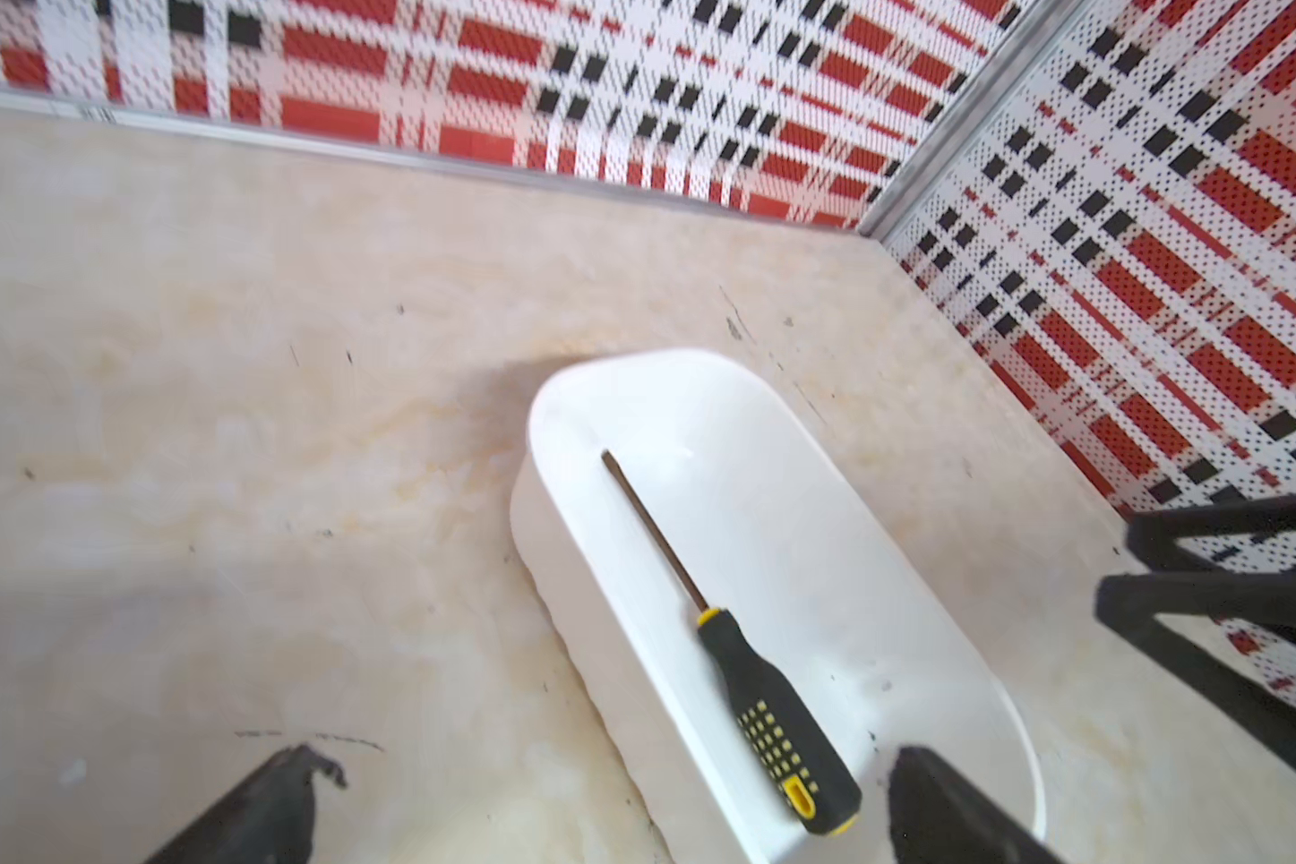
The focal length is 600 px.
With the gripper opened to 0.6 inches, will the black handle fit between the fingers? Answer in JSON.
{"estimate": false}
Work out how far the bin located at (829,559) is from the black handle located at (761,708). (Unit: inches) No need to be exact. Answer in JSON.
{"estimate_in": 4}
Distance of the black handle from the lens (inches)? No need to be exact. Answer in JSON.
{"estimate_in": 10}
